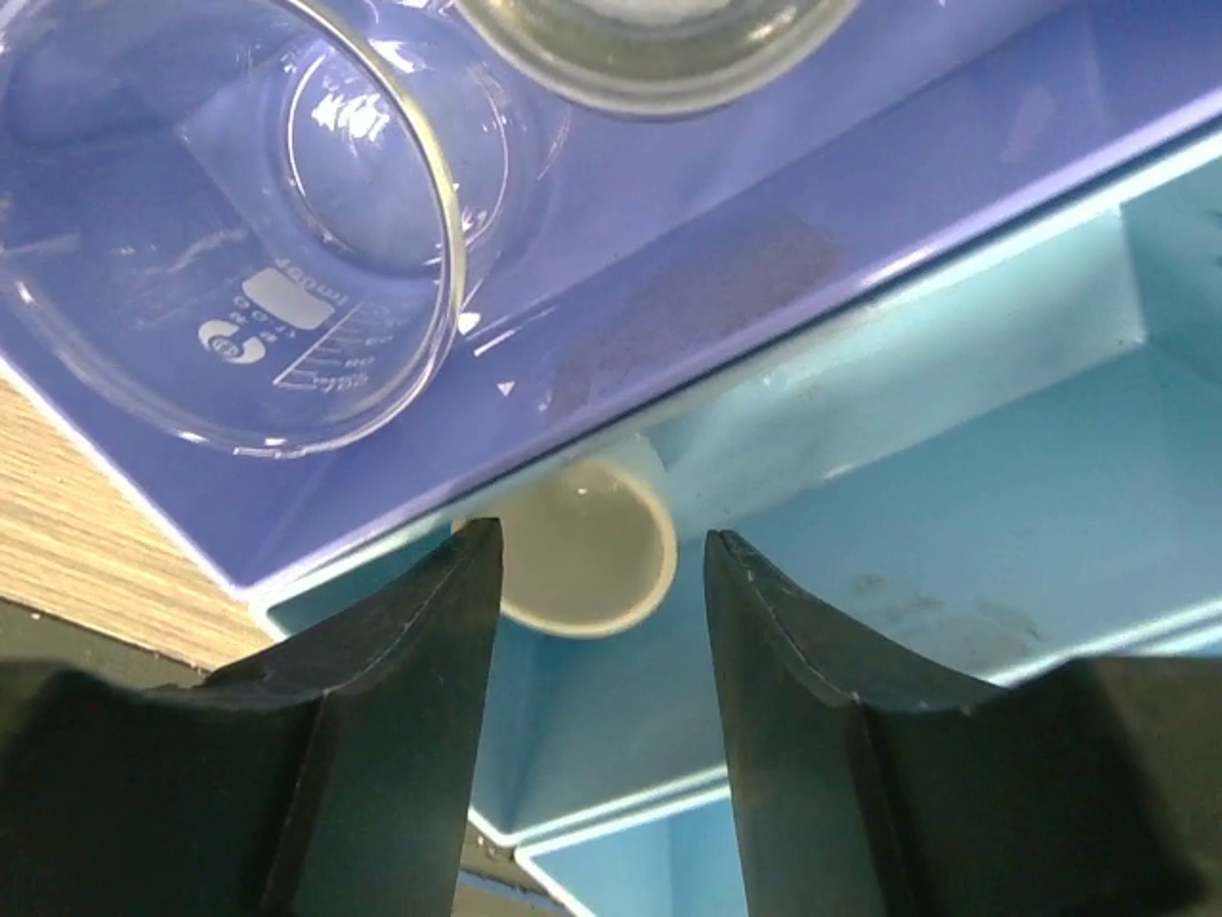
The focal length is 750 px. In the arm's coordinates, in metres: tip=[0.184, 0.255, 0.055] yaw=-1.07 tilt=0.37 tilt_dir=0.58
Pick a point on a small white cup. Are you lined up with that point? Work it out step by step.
Small white cup: pixel (592, 543)
Going straight down, the gripper lands at: (602, 517)
Error right in the image: about -0.003 m
Error up in the image: about -0.005 m
Image right, in the arm's axes = (cos(yaw), sin(yaw)) = (cos(-1.07), sin(-1.07)) = (0.480, -0.877)
Image up, in the arm's axes = (-sin(yaw), cos(yaw)) = (0.877, 0.480)
Move = error right * image right + error up * image up = -0.003 * (0.480, -0.877) + (-0.005) * (0.877, 0.480) = (-0.006, 0.000) m
New position = tip + move = (0.184, 0.255) + (-0.006, 0.000) = (0.178, 0.255) m
Distance to move = sqrt((-0.006)^2 + 0.000^2) = 0.006 m
Lined up (within 0.02 m)? 0.006 < 0.02, so yes
